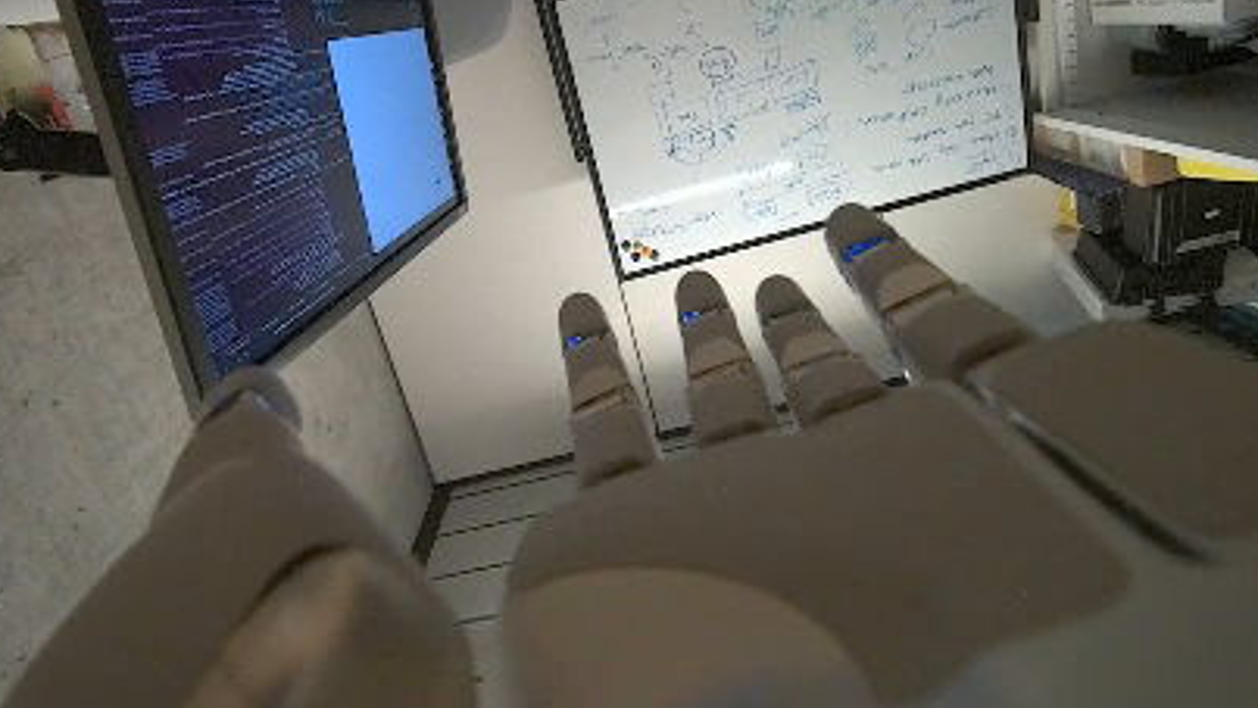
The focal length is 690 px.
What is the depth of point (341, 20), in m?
0.840
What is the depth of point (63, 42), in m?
1.152
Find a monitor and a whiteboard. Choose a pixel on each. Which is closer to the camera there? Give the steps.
Monitor: at (257, 57), depth ≈ 68.7 cm
Whiteboard: at (797, 73), depth ≈ 187.9 cm
Compare the depths: 68.7 < 187.9
Closer to the camera: monitor
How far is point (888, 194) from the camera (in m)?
1.960
